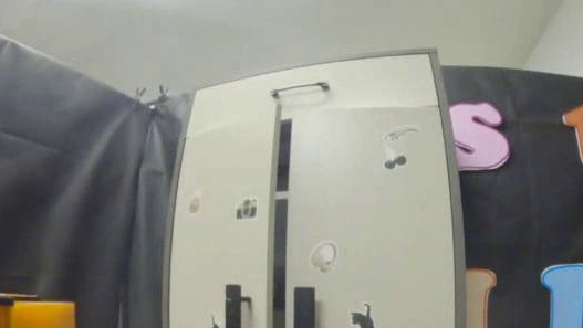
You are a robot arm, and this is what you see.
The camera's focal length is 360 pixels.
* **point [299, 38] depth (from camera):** 7 feet
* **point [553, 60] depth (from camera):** 6 feet
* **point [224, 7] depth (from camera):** 7 feet
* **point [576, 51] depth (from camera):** 5 feet
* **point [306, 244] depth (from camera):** 2 feet
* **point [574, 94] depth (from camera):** 3 feet
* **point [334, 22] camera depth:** 7 feet
